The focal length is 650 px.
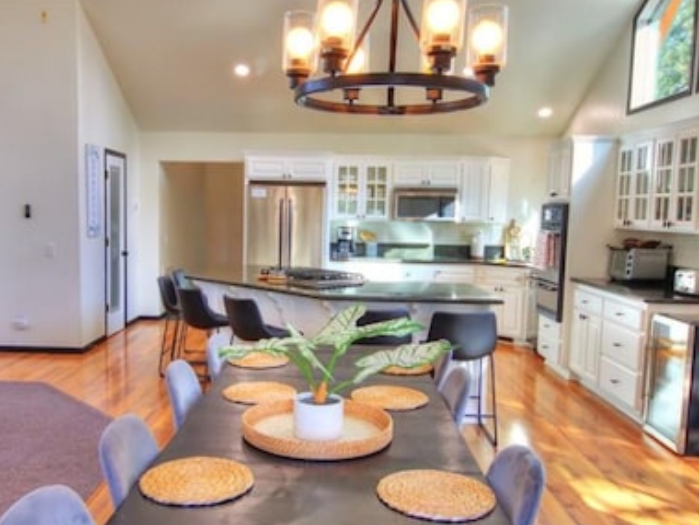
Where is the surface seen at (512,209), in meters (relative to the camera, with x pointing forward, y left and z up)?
(8.21, -1.97, 0.64)

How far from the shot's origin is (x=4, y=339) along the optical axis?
6.26 meters

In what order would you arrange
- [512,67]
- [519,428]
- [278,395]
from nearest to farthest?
[278,395] < [519,428] < [512,67]

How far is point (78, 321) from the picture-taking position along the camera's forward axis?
20.5 ft

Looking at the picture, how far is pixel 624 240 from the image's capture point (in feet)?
20.4

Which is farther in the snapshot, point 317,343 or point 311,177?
point 311,177

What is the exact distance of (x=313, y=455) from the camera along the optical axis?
1821 millimetres

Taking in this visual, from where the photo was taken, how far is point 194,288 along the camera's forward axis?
529 centimetres

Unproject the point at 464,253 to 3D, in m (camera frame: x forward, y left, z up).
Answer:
(8.30, -1.41, 0.11)

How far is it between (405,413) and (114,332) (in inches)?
226

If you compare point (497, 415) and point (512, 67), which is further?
point (512, 67)

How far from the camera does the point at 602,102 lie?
705 centimetres

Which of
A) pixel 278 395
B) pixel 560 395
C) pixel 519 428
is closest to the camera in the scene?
pixel 278 395

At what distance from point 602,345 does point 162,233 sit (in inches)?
213

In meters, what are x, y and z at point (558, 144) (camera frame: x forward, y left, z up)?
(6.76, -2.06, 1.17)

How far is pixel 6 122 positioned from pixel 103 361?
2494 mm

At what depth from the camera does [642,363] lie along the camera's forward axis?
474cm

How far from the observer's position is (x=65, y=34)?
5.98m

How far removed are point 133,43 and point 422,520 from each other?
250 inches

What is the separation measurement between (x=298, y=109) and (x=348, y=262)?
1894 mm

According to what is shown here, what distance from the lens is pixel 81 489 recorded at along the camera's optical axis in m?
3.28

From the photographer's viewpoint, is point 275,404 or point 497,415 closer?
point 275,404

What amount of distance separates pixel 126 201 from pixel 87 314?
176 centimetres
